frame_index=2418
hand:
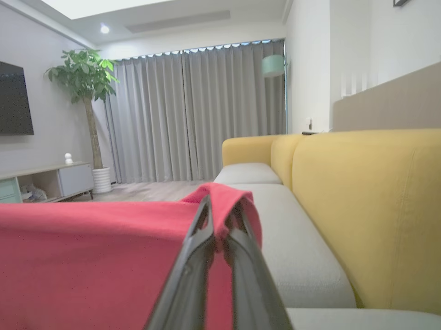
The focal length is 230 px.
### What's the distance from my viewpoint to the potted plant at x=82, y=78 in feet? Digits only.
9.5

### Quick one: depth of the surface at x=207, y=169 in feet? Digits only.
12.2

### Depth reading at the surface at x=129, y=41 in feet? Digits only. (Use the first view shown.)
11.9

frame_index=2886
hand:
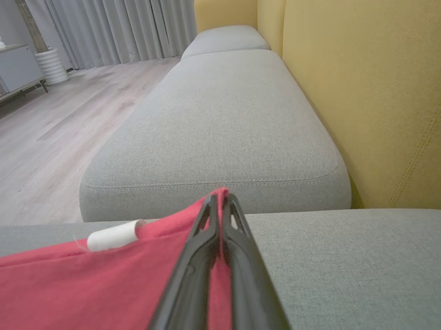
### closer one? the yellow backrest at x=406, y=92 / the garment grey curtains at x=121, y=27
yellow backrest

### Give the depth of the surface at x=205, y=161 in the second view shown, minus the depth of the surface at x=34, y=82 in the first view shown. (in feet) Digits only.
-7.0

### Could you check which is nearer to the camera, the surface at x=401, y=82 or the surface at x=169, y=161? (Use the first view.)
surface at x=401, y=82

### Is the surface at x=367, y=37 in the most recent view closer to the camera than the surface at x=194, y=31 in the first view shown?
Yes.

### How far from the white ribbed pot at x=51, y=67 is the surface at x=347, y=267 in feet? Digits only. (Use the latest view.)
11.1

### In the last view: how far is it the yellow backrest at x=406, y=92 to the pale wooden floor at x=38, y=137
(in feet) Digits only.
6.3

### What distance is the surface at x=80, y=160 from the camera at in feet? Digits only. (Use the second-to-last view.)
10.4

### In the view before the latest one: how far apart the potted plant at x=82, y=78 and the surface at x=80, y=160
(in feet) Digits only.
3.6

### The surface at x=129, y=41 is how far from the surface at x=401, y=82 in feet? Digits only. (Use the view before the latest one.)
12.6

